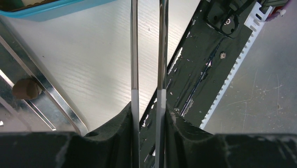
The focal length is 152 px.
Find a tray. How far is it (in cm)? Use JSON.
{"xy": [52, 95], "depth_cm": 20.0}
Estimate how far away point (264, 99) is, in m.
0.330
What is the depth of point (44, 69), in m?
0.195
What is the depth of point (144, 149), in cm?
28.0
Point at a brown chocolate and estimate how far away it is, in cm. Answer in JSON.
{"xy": [25, 88], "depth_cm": 17.5}
